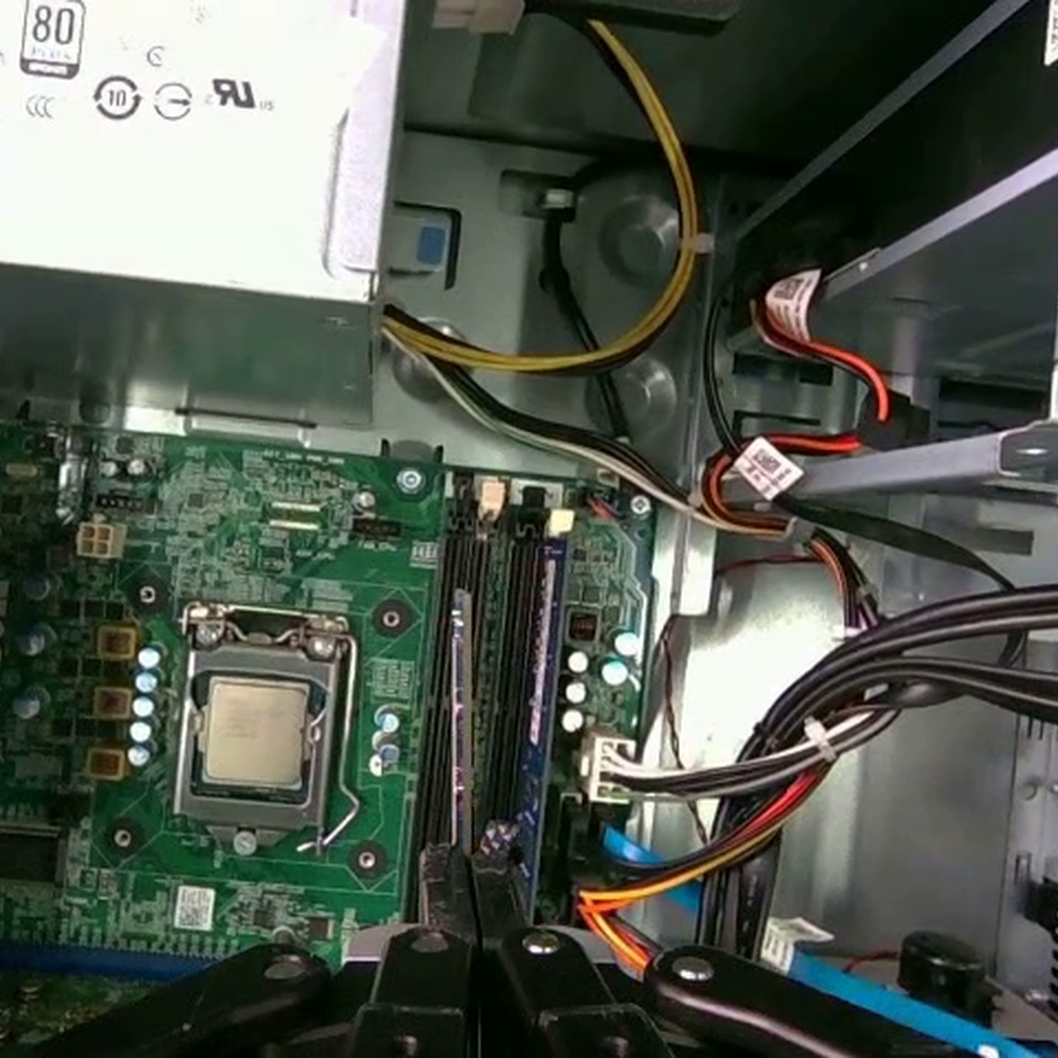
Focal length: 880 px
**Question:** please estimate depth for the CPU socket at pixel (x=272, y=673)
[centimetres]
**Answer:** 26.5

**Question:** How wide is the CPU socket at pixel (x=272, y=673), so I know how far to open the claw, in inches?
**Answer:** 1.9

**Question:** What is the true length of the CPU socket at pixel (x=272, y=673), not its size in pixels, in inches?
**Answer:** 2.9

